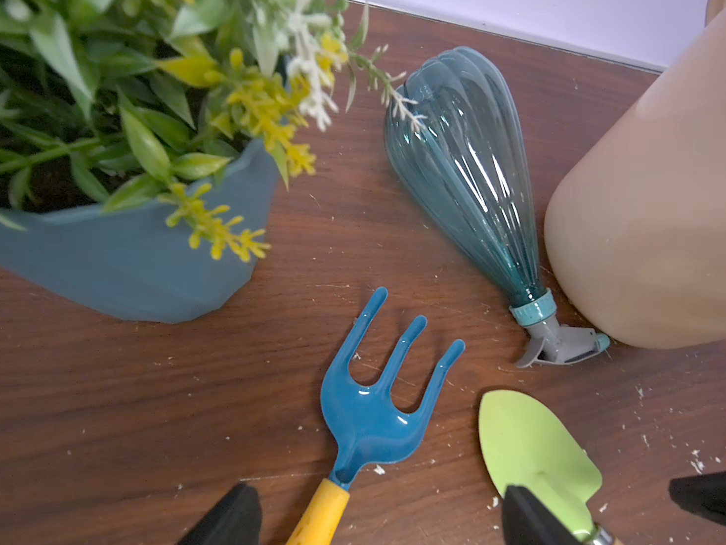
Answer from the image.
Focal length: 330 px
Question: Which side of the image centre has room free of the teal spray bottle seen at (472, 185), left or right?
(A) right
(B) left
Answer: B

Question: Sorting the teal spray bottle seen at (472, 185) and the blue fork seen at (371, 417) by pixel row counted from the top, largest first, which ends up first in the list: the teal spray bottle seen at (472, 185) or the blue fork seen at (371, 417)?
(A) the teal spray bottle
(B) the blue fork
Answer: B

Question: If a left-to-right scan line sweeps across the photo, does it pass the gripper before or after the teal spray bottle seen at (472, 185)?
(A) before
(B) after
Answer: A

